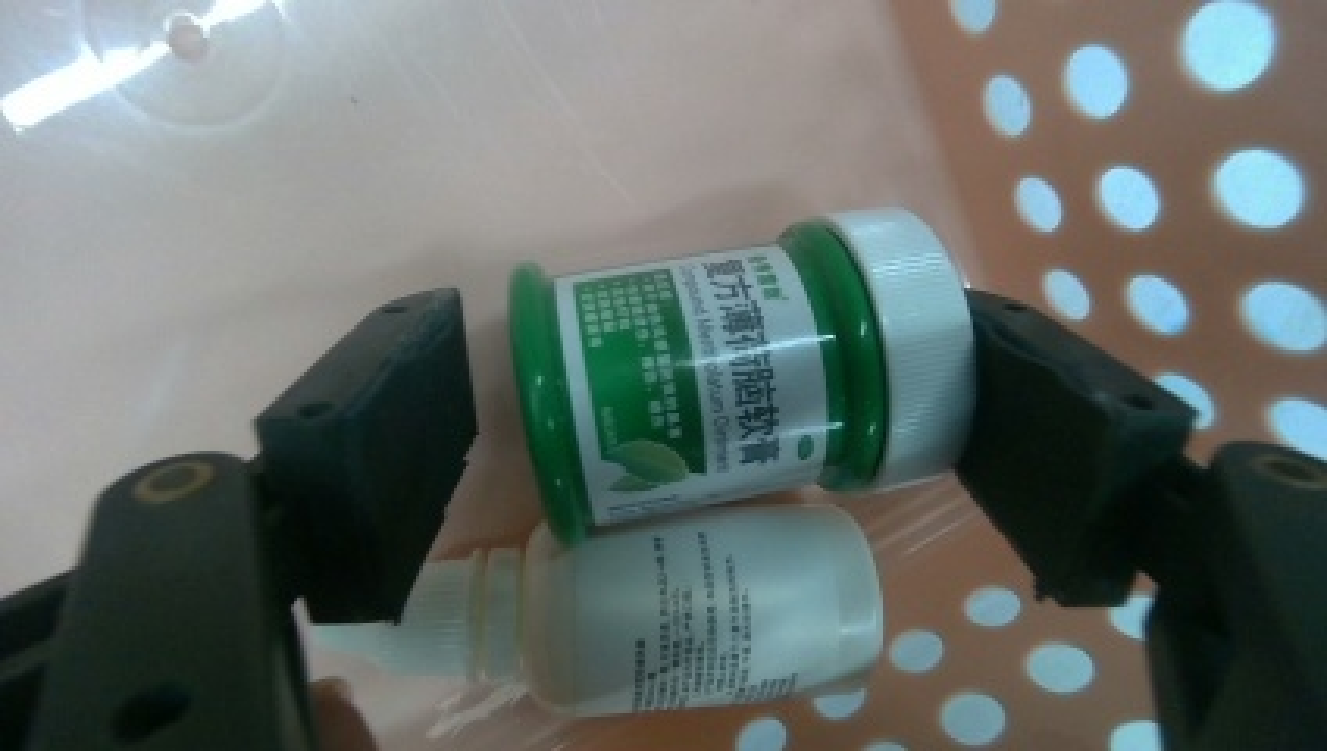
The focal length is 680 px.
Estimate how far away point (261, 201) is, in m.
0.10
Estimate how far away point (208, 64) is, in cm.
9.6
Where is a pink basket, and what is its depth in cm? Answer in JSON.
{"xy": [1096, 95], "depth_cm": 8.1}
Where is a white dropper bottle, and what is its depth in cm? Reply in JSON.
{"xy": [690, 618], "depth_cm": 9.6}
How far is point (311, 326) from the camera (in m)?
0.11
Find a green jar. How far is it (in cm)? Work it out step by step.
Location: (737, 377)
Edges: (523, 408), (971, 331)
Size in pixels = sqrt((971 - 523)**2 + (408 - 331)**2) = 455 px
True size ~ 5.4 cm
Depth = focal length * true size / size in pixels = 680 * 5.4 / 455 = 8.1 cm
